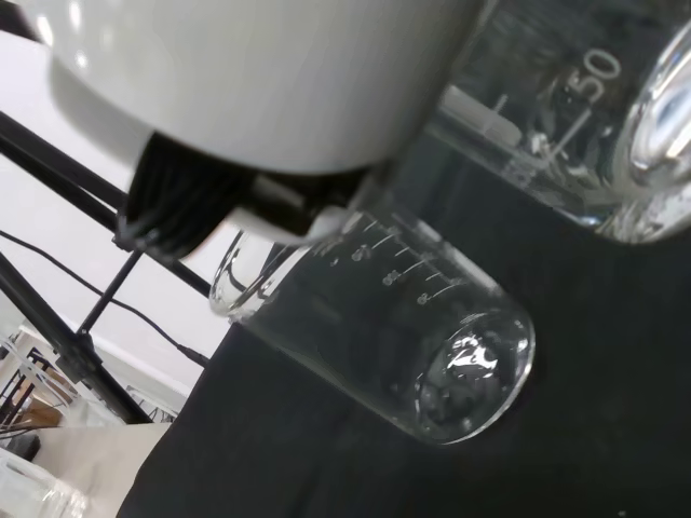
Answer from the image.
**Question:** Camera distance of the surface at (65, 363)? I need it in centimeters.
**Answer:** about 59.9 cm

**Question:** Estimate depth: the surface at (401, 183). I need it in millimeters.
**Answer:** about 418 mm

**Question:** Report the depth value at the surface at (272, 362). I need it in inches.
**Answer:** about 16.0 in

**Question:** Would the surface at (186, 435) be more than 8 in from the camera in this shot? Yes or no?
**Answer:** yes

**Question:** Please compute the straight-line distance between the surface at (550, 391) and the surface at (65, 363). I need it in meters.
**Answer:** about 0.506 m

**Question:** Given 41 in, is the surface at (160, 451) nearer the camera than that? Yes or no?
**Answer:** yes

